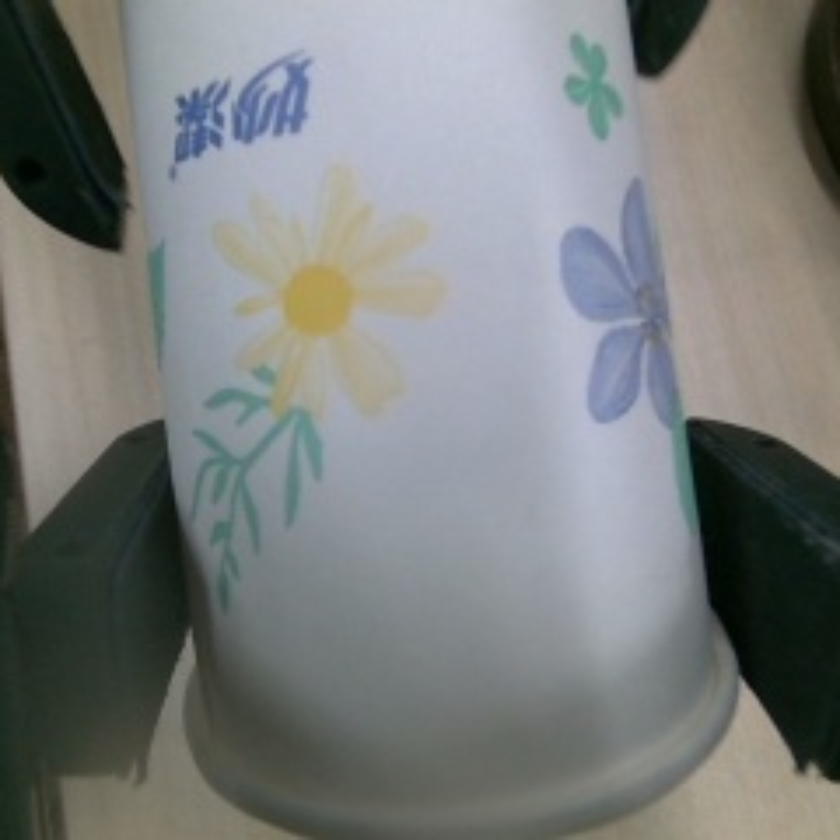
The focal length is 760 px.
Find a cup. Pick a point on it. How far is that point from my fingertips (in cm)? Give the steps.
Where the fingertips would meet: pixel (433, 463), depth ≈ 11.2 cm
Cup: pixel (463, 666), depth ≈ 5.6 cm
Forward = object depth - fingertip depth = 5.6 - 11.2 = -5.6 cm
Right of the fingertips ≈ -0.2 cm
Down from the fingertips ≈ 1.2 cm
Straight-line distance = √(forward² + right² + down²) = √((-5.6)² + (-0.2)² + 1.2²) = 5.7 cm
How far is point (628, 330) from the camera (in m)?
0.060
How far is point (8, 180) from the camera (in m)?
0.080
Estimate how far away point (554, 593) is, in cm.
5.6
